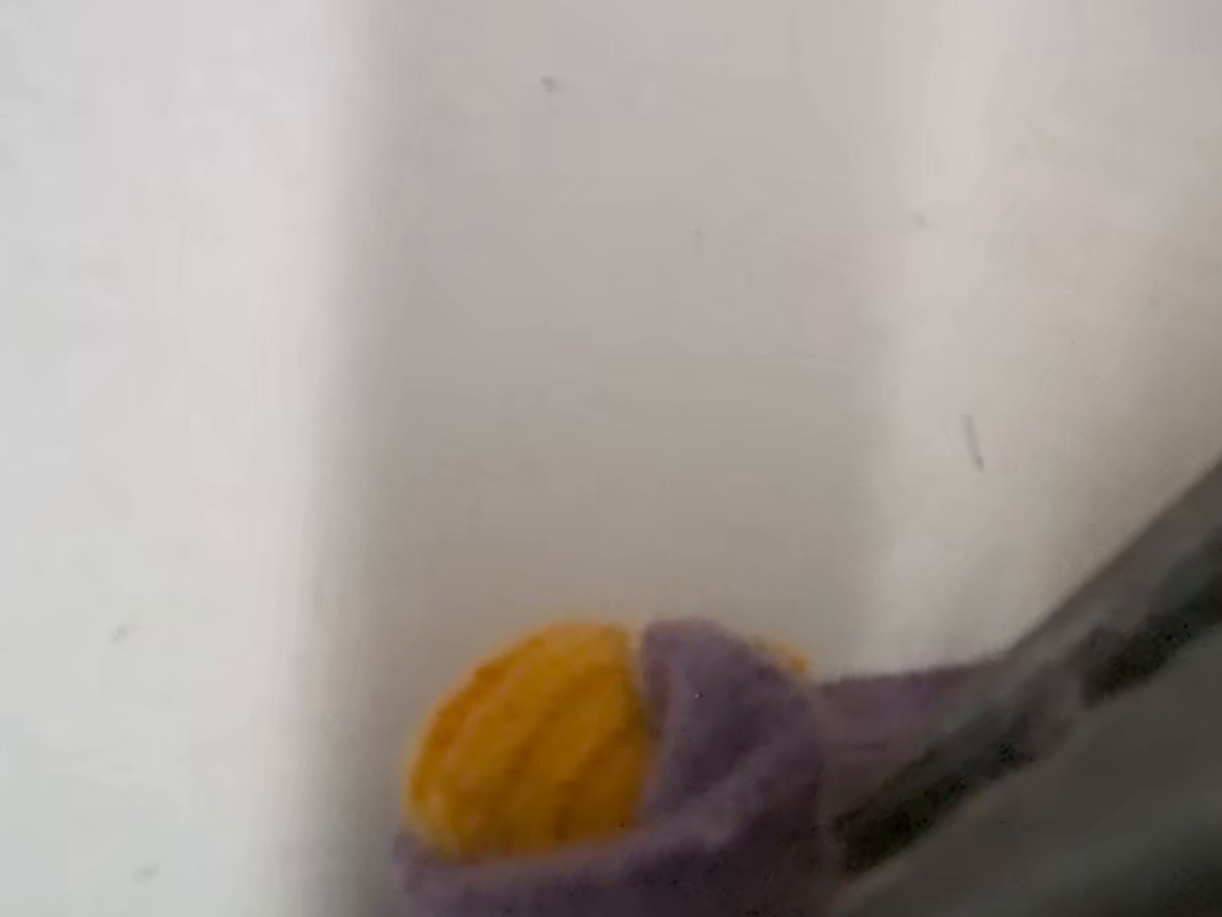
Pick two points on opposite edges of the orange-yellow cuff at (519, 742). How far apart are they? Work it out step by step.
Physical span: about 1.5 cm
Edges: (412, 753), (651, 730)
Span in pixels = sqrt((651 - 412)^2 + (753 - 730)^2) = 240 px
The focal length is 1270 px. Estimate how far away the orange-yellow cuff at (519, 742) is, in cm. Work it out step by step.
Depth = focal length * physical span / span in pixels = 1270 * 1.5 / 240 = 7.9 cm
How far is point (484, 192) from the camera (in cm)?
8.7
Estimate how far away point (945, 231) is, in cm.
10.8
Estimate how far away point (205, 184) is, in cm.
7.8
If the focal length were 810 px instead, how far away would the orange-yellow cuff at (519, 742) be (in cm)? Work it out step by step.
Depth = focal length * physical span / span in pixels = 810 * 1.5 / 240 = 5.1 cm
